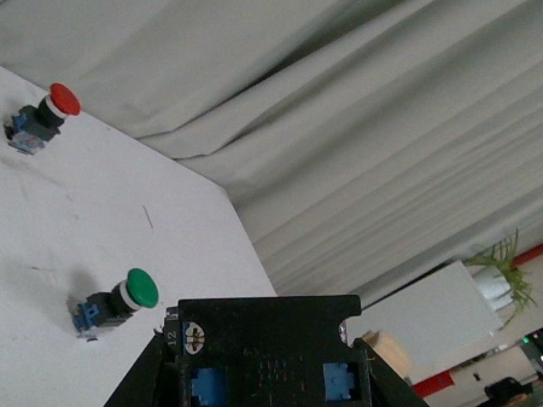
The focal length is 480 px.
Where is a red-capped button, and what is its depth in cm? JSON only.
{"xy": [63, 97], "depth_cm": 48.0}
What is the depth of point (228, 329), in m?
0.080
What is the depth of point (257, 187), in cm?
108.3
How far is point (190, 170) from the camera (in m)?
0.950
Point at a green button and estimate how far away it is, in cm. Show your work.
Location: (141, 286)
Edge pixels: (130, 271), (154, 306)
Span in pixels = √((154 - 130)² + (306 - 271)²) = 42 px
Physical span ≈ 3.7 cm
Depth = focal length · physical span / span in pixels = 480 · 3.7 / 42 = 42.3 cm
